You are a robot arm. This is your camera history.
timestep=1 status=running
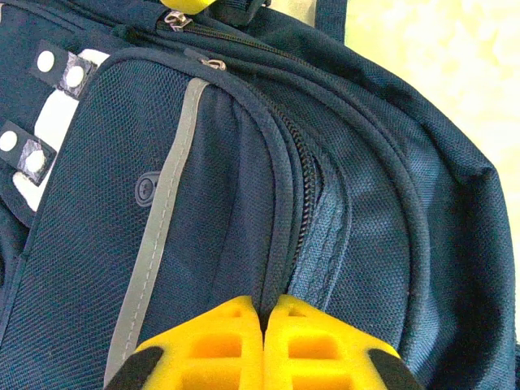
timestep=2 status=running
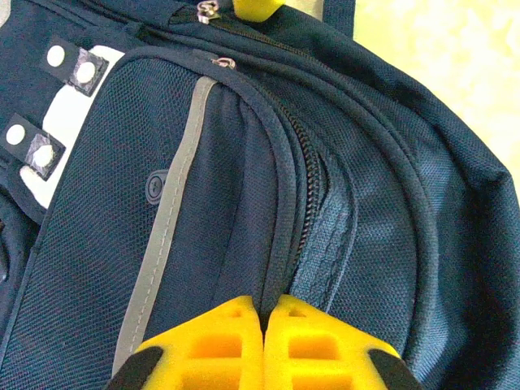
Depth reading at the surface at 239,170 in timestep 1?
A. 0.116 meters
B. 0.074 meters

A.

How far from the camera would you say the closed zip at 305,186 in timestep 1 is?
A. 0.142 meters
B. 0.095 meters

B.

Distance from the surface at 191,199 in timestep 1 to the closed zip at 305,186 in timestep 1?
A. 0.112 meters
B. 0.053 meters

B.

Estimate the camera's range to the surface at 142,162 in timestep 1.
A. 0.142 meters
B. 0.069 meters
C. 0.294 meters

A.

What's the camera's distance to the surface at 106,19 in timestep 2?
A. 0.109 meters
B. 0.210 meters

B.

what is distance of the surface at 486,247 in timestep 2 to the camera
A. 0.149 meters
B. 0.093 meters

A.

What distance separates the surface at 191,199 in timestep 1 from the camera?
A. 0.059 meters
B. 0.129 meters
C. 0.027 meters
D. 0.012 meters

B.

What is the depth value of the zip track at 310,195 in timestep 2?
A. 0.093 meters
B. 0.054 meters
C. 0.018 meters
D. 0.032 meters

A.

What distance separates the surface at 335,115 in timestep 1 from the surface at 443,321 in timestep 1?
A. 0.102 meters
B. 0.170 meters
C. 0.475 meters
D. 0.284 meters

A.

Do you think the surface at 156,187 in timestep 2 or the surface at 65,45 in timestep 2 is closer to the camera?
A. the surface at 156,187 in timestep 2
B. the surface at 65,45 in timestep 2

A.

